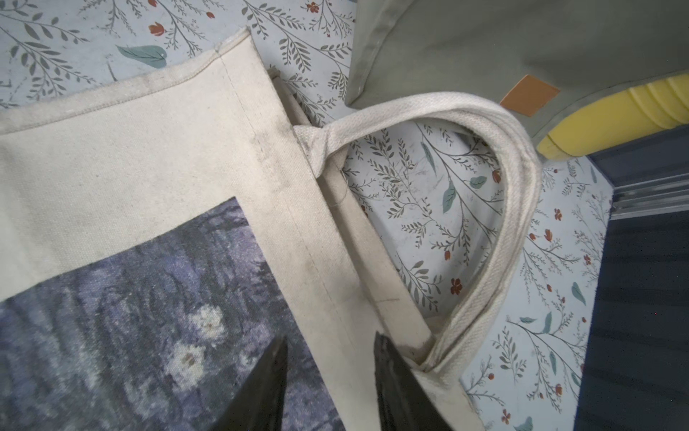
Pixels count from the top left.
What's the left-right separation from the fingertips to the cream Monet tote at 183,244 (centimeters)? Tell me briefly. Estimate: 9.3 centimeters left.
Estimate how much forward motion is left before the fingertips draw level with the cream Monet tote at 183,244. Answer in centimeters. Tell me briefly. That'd be 6.0 centimeters.
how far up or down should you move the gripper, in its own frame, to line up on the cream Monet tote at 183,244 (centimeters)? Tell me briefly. Shift 0.5 centimeters up to line up.
